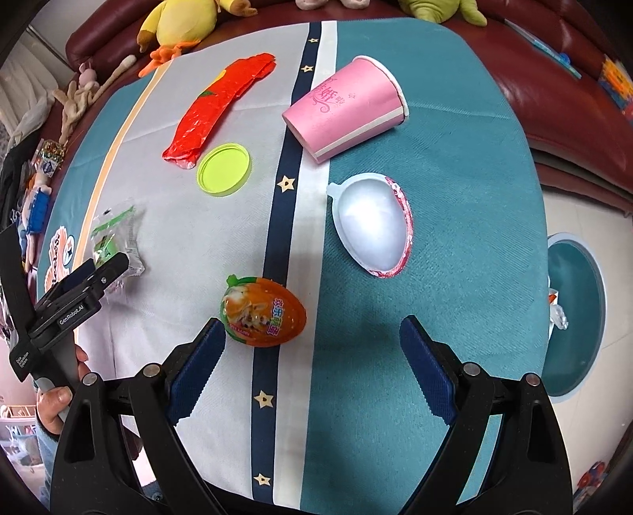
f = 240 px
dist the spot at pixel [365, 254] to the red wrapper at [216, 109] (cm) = 22.1
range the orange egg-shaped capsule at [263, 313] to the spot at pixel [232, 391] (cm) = 8.1
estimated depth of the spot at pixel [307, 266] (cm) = 18.5
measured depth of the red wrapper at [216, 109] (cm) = 21.7
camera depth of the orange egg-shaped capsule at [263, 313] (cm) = 16.2
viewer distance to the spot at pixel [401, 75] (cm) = 21.4
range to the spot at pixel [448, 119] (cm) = 18.9
